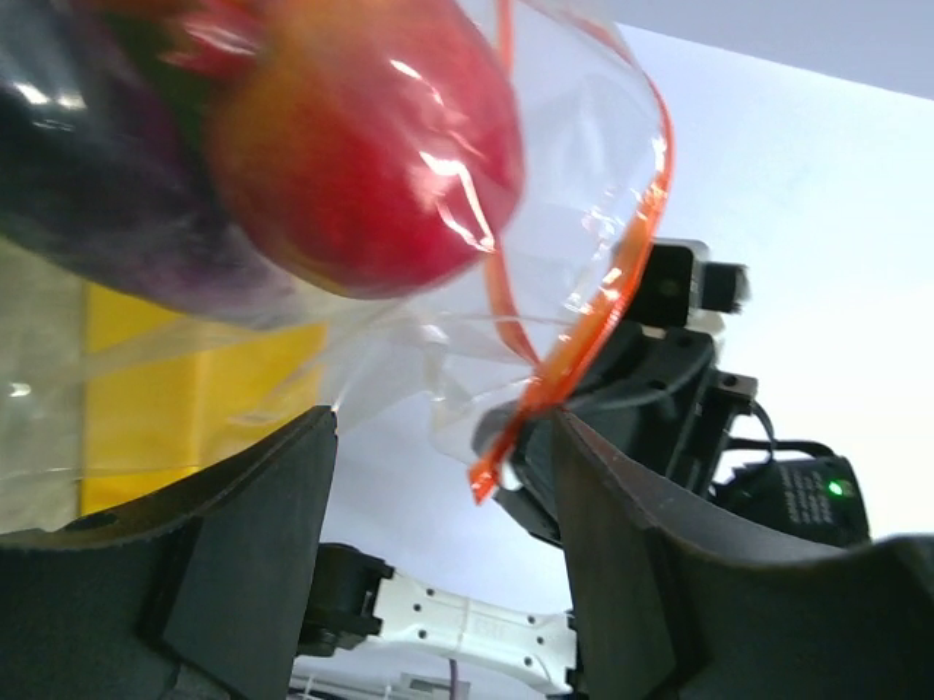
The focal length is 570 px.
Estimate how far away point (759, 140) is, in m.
0.79
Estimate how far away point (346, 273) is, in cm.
12.2
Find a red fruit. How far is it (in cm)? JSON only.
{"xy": [365, 146], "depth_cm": 10.8}
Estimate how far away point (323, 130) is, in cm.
10.5
